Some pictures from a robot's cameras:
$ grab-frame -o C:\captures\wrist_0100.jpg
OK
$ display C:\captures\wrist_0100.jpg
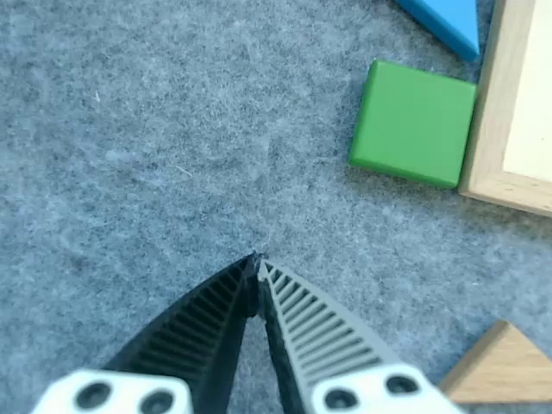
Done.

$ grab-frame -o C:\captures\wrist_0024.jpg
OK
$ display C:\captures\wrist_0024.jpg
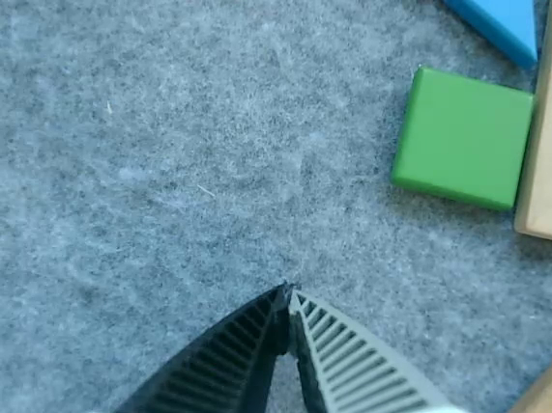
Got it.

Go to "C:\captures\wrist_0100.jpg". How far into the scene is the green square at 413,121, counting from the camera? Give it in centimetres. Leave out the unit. 13
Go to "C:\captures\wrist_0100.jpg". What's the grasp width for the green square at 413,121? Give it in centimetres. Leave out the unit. 4
